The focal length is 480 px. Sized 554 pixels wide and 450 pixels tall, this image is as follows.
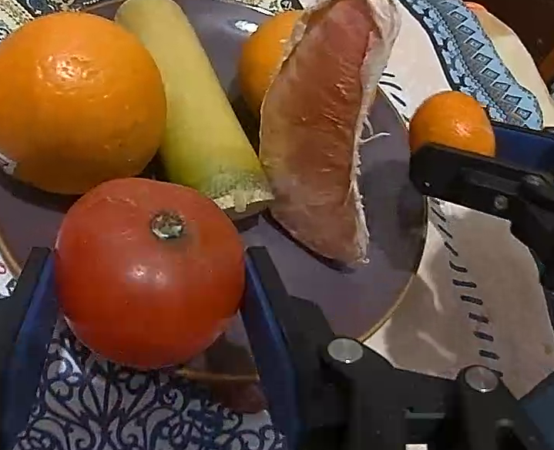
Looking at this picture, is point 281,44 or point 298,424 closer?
point 298,424

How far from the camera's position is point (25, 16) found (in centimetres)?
20.8

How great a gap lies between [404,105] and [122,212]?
0.210 m

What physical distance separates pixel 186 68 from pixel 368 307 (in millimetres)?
119

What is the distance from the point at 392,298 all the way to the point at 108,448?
11.7 cm

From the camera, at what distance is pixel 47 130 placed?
0.125 meters

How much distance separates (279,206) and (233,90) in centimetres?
6.7

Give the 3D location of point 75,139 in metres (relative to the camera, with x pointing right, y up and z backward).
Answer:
(-0.059, 0.025, -0.129)

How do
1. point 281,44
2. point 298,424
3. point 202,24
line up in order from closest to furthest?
point 298,424 < point 281,44 < point 202,24

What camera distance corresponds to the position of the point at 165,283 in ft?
0.325

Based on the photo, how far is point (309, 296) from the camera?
0.610 ft

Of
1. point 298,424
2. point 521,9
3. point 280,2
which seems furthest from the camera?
point 521,9

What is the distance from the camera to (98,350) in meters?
0.105

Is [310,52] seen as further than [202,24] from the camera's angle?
No

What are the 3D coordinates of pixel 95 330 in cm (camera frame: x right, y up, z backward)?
(-3.9, -2.5, -9.9)

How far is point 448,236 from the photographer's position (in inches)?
9.61

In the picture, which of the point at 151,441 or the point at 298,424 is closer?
the point at 298,424

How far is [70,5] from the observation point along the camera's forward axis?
232mm

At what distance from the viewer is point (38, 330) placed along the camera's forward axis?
0.086 meters

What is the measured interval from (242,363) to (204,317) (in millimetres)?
54

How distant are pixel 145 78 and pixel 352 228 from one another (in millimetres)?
90

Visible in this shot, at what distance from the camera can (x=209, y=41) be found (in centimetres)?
22.6

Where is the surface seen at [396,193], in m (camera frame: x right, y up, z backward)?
(0.056, 0.013, -0.217)
